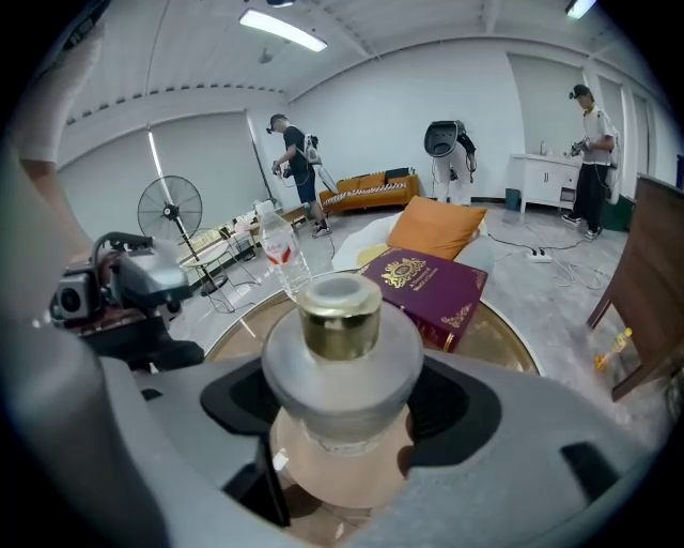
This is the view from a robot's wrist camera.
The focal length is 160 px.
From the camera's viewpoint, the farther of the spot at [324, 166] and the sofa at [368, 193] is the spot at [324, 166].
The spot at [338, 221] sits 10ft from the camera.
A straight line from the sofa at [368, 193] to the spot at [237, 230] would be 8ft long.
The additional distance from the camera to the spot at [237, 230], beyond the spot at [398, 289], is 8ft.
